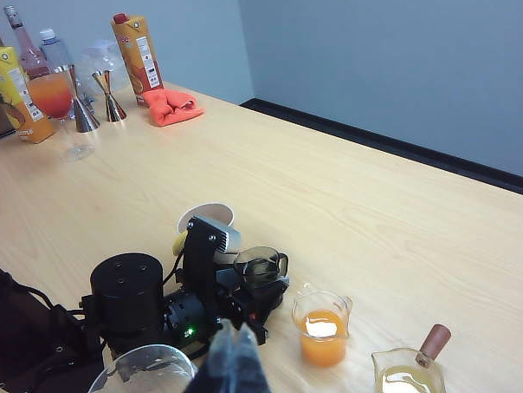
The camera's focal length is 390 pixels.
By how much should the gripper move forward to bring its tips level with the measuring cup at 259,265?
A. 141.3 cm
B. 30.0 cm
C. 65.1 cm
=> B
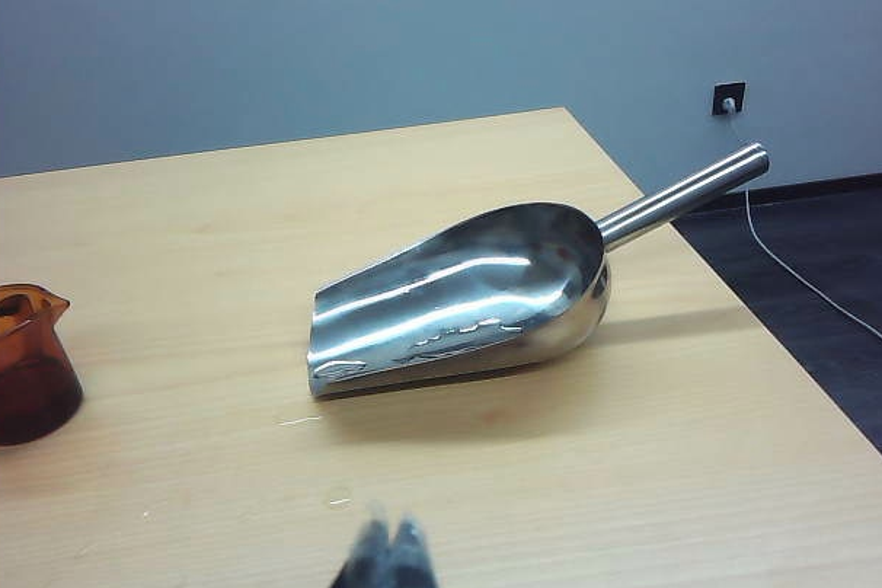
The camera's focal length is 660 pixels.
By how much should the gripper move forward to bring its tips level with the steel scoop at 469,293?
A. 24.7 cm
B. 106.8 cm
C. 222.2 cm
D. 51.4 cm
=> A
